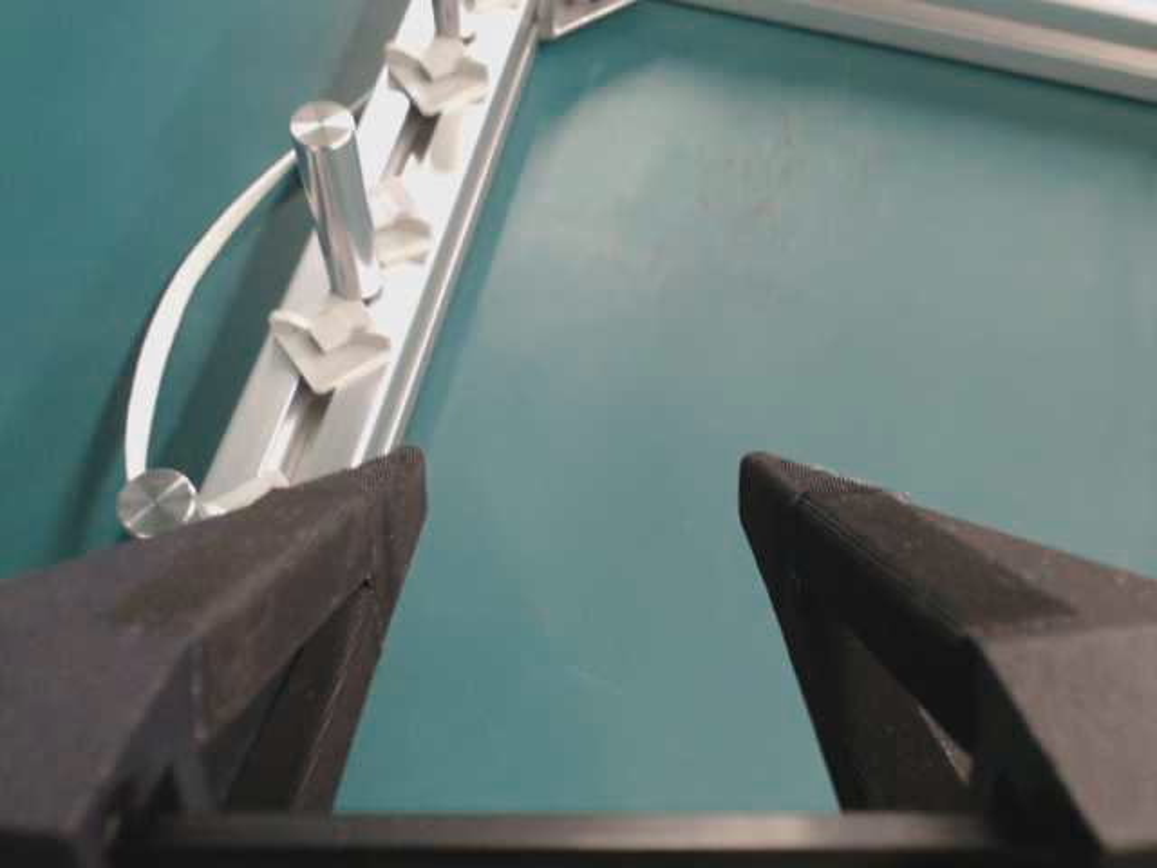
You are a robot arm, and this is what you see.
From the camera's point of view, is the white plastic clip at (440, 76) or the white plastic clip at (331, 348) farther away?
white plastic clip at (440, 76)
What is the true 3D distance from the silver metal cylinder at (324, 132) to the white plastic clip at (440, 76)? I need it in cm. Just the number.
8.0
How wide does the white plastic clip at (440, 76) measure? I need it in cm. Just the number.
2.3
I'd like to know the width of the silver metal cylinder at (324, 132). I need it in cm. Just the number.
1.1
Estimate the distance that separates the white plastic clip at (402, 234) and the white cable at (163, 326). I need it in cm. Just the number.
6.9
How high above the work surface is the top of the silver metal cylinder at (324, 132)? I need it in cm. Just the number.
8.6
